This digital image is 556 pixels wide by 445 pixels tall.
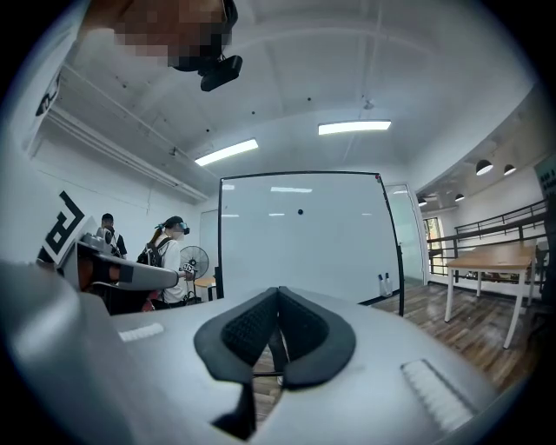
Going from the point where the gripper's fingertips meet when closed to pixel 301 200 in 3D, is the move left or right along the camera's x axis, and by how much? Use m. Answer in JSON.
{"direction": "right", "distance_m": 0.145}

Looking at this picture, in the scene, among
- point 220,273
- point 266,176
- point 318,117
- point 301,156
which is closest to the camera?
point 220,273

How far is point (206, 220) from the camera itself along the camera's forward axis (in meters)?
3.237

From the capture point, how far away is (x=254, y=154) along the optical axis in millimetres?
2858

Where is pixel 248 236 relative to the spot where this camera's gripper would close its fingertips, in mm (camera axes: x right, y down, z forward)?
(-158, 35, 623)

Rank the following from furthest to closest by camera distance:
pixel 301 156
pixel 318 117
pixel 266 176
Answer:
pixel 301 156 > pixel 318 117 > pixel 266 176

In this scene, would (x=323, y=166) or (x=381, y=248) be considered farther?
(x=323, y=166)

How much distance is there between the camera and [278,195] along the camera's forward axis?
784 millimetres

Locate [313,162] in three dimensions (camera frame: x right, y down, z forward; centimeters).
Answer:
(89.4, -148.6, 313.6)

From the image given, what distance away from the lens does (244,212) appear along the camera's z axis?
2.489 ft

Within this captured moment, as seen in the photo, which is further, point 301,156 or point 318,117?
point 301,156

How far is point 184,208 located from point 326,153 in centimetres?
386.2

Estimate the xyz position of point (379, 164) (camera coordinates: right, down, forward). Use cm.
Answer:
(268.3, -150.1, 283.2)

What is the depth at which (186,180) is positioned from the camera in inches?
116.60

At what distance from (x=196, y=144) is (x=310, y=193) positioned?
312.4 cm

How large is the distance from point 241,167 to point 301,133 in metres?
1.651

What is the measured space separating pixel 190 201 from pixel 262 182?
343.7 cm

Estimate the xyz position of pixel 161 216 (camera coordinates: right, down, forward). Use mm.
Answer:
(-2663, -100, 2420)

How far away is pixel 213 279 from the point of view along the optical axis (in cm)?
258.0

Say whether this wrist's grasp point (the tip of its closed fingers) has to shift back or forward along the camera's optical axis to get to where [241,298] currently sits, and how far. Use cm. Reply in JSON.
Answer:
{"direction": "back", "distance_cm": 1.9}

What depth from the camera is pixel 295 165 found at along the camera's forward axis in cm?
321.8

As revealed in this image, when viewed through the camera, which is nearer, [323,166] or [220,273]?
[220,273]

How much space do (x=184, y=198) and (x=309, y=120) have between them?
138.60 inches

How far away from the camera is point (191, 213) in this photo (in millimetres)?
3286

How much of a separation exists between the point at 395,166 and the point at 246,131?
3.894 metres

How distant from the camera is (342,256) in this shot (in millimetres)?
713

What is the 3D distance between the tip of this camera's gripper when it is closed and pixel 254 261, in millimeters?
629
